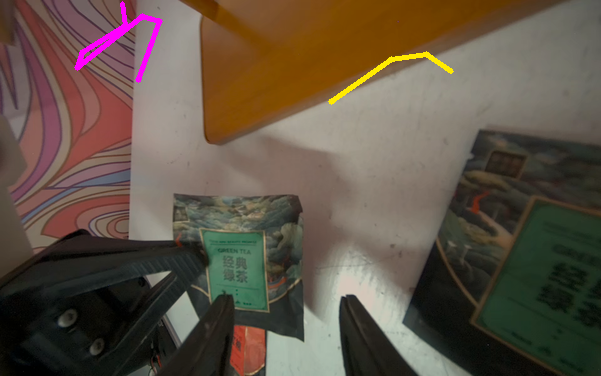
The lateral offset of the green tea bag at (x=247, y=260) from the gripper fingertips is 2.5cm to the left.
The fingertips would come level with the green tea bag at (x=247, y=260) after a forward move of 2.8cm.
